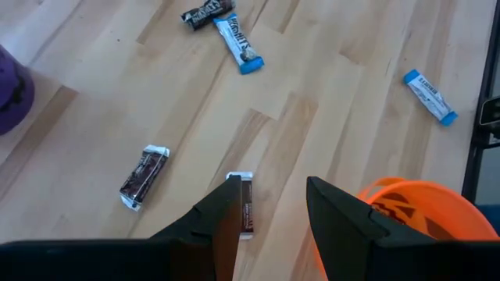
1. What side-to-side motion aligns the claw with the purple basket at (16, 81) (mm)?
265 mm left
2. how far is the purple basket in front of gripper along the direction its pointing
Answer in mm.
179 mm
